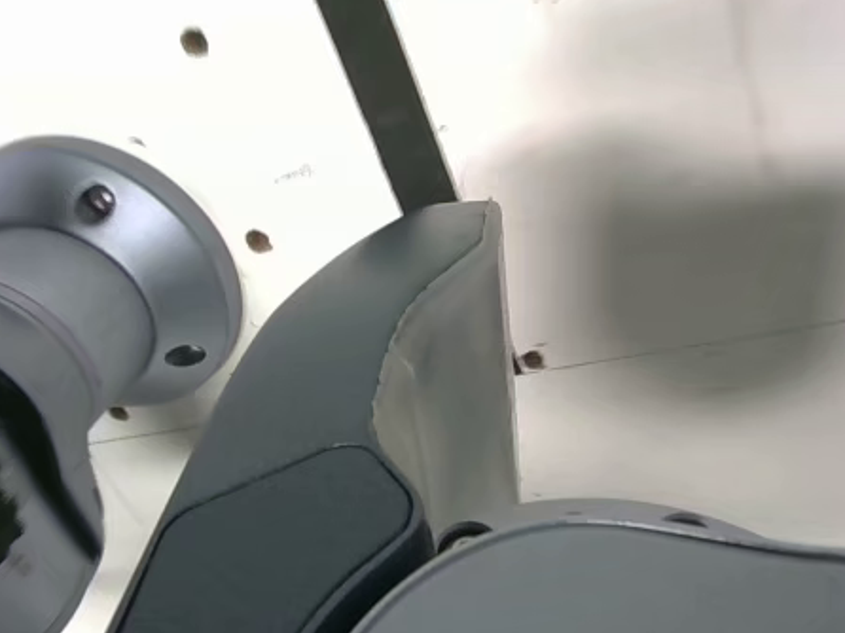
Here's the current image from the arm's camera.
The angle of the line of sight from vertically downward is 36°.
